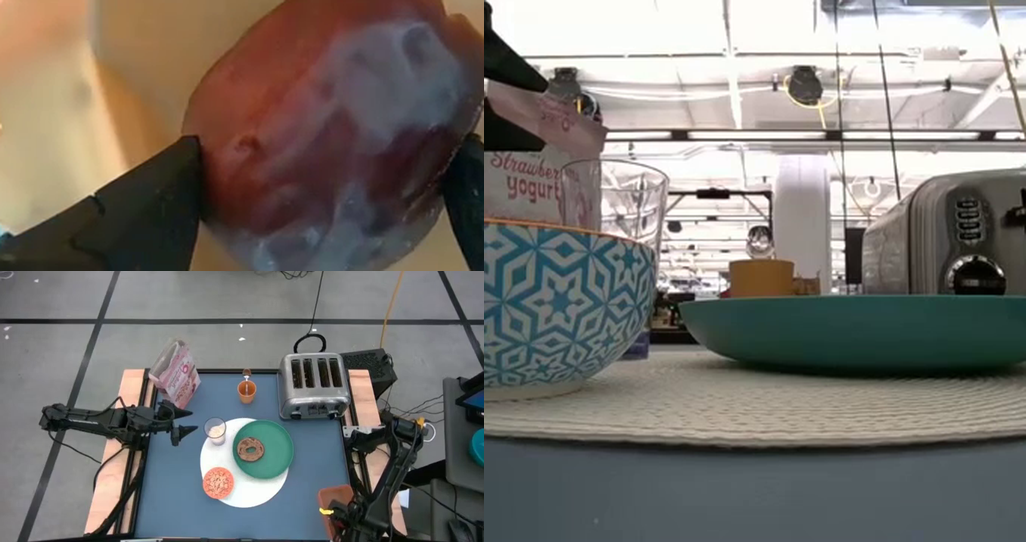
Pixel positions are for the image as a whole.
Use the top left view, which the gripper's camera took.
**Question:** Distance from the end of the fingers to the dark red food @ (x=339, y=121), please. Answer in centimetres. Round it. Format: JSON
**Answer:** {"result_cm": 2}

